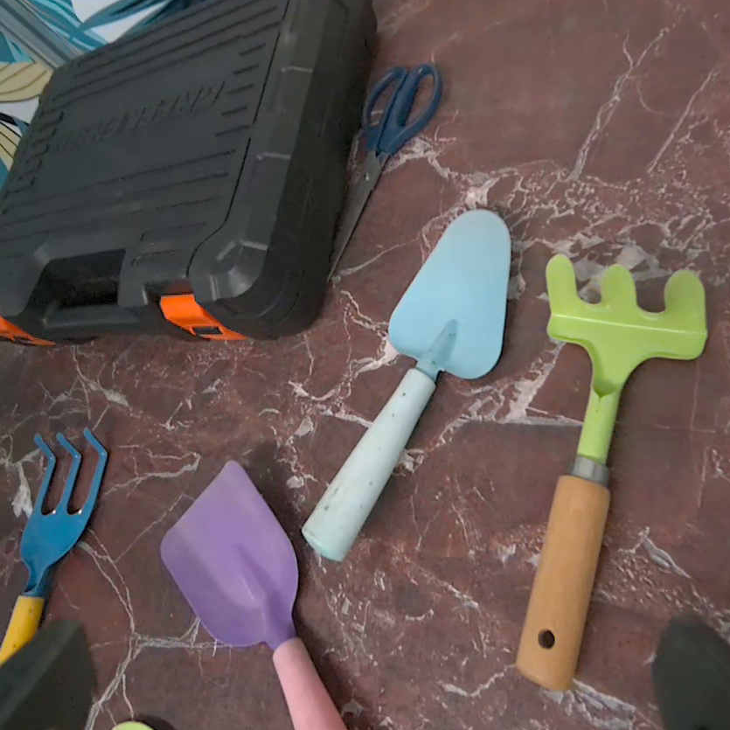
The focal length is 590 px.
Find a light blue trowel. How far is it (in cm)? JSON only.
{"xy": [451, 309], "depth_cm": 34.0}
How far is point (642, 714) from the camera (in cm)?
23.6
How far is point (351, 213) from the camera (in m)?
0.42
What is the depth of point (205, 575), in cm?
35.3
